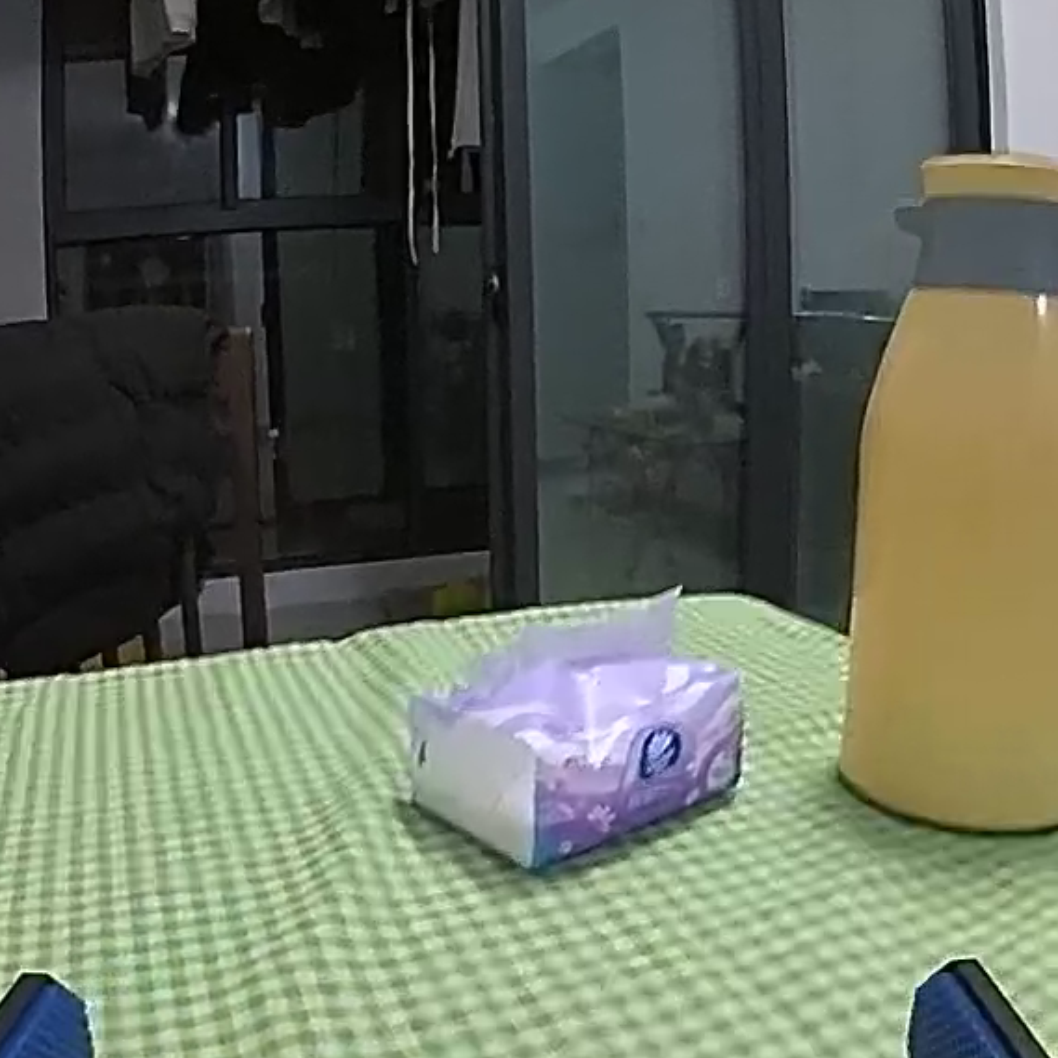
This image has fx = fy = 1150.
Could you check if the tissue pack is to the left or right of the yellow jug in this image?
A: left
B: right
A
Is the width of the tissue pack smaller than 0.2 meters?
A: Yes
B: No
A
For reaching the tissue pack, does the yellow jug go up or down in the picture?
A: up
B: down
B
